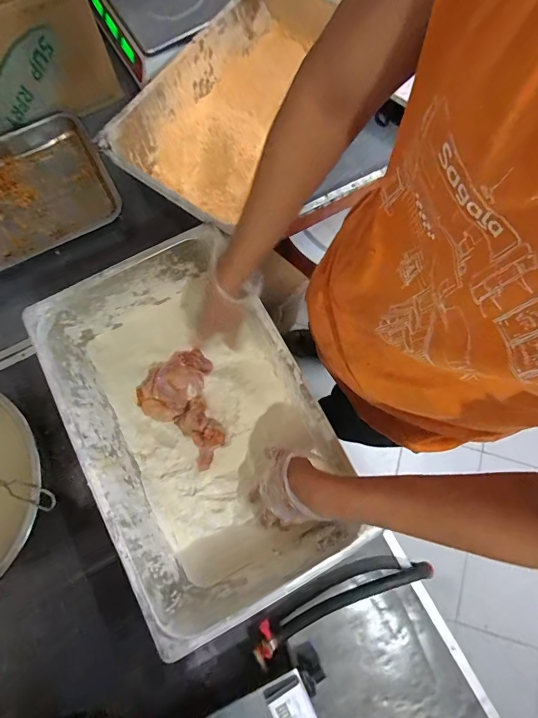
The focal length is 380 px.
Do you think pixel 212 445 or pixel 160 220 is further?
pixel 160 220

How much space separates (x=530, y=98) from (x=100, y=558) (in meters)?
0.795

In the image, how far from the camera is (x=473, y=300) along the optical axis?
0.287 m

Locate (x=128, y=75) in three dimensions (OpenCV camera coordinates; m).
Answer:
(-0.317, -0.637, 0.844)

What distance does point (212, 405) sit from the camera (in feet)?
2.179

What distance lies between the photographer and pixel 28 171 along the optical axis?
792mm

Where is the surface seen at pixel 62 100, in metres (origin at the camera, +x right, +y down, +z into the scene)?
(-0.424, -0.531, 0.771)

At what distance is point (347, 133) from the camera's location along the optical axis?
1.290 feet

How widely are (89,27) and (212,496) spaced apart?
2.946 feet

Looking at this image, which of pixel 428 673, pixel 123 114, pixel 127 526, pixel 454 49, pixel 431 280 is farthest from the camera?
pixel 123 114

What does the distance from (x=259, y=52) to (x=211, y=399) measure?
72.9 centimetres

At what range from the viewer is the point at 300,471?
0.500 m

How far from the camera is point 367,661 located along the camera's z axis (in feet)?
1.937

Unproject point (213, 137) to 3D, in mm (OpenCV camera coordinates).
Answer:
(-107, -430, 731)

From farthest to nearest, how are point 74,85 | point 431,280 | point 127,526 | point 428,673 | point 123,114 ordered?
1. point 74,85
2. point 123,114
3. point 428,673
4. point 127,526
5. point 431,280

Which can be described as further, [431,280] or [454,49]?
[431,280]

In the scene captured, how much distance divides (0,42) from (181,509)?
845mm

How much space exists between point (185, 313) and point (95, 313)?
0.154 m

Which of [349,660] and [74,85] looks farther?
[74,85]

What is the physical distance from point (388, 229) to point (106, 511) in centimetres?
49.6

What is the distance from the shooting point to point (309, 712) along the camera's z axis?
1.680 feet

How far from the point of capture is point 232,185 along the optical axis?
29.17 inches

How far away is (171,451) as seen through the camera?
0.653 m
